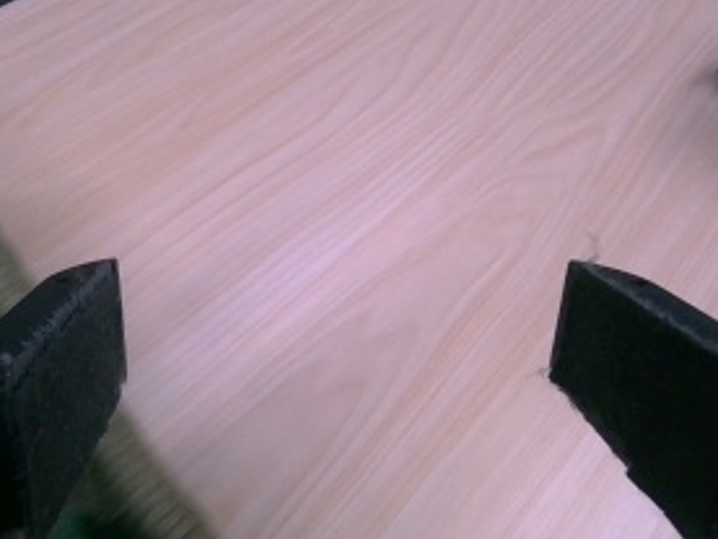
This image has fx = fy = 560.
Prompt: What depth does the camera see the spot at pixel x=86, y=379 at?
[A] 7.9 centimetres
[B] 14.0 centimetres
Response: A

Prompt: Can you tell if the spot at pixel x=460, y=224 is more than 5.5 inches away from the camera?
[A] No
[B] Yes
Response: B

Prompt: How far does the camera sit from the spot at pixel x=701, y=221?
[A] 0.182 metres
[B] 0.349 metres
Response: B

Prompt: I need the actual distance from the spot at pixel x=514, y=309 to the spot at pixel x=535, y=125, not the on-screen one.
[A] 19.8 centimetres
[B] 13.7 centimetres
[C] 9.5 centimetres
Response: B

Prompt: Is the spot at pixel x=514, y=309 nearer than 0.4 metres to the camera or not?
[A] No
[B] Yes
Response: B

